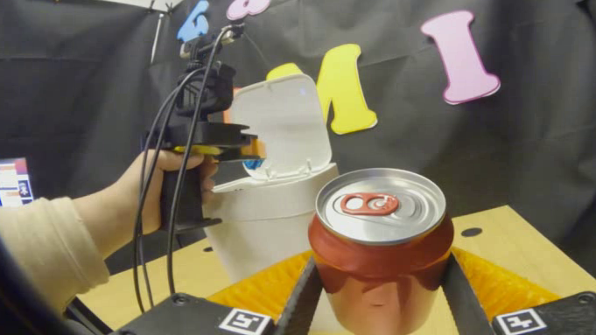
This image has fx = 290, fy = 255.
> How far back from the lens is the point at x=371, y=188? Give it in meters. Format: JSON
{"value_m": 0.117}
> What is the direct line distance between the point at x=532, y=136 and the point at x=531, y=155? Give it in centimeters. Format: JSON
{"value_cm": 6.2}
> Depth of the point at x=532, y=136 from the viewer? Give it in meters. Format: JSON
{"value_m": 0.545}
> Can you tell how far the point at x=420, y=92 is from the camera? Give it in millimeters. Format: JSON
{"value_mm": 693}
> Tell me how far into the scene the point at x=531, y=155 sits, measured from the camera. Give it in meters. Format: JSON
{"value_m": 0.556}
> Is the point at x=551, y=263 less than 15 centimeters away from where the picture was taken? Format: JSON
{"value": false}
